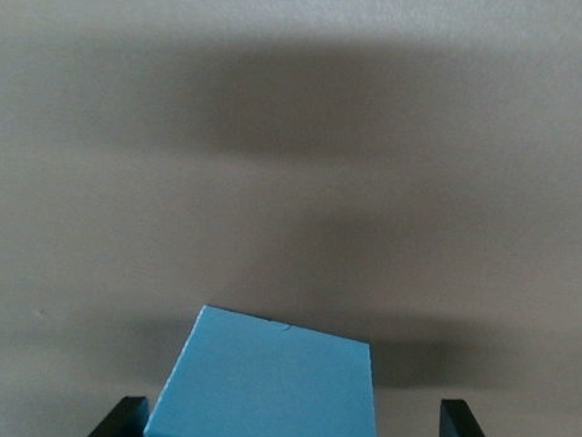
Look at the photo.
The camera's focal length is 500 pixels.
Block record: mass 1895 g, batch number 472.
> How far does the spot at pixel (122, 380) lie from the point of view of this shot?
About 18.4 cm.
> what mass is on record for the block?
The block's recorded mass is 1895 g.
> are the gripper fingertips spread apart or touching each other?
spread apart
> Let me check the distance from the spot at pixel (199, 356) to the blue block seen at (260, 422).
Somewhere around 2.9 cm.
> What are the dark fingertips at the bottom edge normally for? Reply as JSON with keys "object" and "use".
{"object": "gripper fingertips", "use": "grasping and holding objects"}
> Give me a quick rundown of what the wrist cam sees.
A blue block with a flat face sits at the bottom of the view, with a black gripper fingertip on either side. The rest is a plain grey-brown surface with soft, blurry shadows across it.
